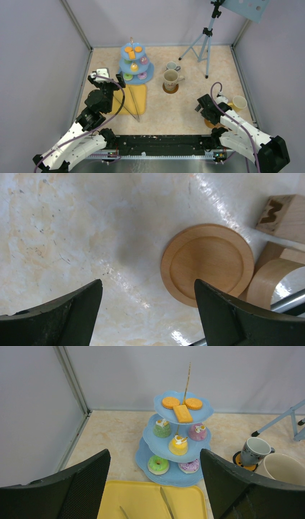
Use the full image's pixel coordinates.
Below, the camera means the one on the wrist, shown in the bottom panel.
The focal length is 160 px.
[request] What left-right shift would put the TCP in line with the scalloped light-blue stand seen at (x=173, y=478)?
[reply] right: 5.9cm
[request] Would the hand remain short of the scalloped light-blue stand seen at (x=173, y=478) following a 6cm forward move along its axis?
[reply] yes
